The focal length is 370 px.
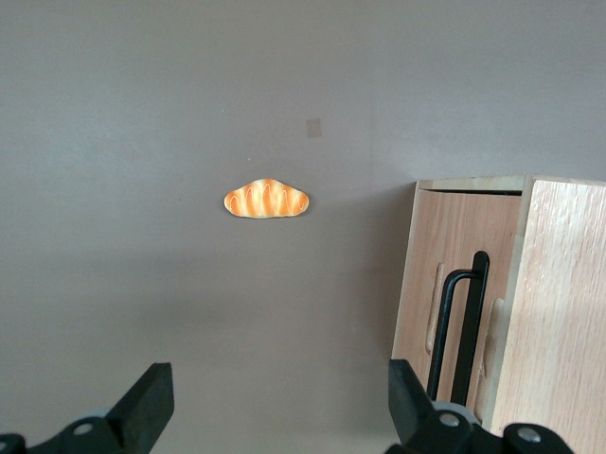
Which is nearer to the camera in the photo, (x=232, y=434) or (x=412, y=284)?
(x=412, y=284)

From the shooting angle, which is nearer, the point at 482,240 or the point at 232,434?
the point at 482,240

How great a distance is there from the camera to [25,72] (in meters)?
0.595

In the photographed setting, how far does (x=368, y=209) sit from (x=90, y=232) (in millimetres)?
476

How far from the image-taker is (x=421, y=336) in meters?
0.512

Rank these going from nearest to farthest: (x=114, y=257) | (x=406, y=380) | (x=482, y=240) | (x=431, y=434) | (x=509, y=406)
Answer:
(x=431, y=434) < (x=406, y=380) < (x=509, y=406) < (x=482, y=240) < (x=114, y=257)

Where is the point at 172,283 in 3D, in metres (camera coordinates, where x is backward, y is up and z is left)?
(-0.633, -0.088, 0.230)

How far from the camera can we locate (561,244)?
0.965ft

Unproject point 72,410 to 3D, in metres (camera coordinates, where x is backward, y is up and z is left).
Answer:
(-0.662, -0.322, 0.424)

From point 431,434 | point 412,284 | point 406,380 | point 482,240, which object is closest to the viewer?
point 431,434

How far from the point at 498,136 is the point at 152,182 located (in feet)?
1.903

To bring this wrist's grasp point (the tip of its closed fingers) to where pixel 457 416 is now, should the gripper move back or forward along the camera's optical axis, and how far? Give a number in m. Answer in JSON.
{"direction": "back", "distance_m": 0.062}

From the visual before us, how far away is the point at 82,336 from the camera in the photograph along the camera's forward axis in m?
0.645

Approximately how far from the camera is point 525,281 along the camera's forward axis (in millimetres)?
297

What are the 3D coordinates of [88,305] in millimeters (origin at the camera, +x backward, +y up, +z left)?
(-639, -127, 380)

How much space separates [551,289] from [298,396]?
48.5cm

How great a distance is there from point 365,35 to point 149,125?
0.382m

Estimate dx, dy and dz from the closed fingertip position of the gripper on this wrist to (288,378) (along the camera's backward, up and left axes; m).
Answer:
(-0.488, -0.208, 0.019)

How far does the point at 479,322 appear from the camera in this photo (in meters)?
0.356

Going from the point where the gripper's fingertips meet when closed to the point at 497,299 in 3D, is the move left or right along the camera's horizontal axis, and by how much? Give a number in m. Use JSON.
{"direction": "right", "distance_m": 0.184}

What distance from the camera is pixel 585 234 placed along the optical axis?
11.57 inches

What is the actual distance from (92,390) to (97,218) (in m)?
0.313

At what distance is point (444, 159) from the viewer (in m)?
0.610

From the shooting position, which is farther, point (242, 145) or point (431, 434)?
point (242, 145)

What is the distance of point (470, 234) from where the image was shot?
0.397 metres

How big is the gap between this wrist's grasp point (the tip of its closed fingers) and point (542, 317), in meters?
0.249

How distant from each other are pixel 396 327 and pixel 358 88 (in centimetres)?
41.0
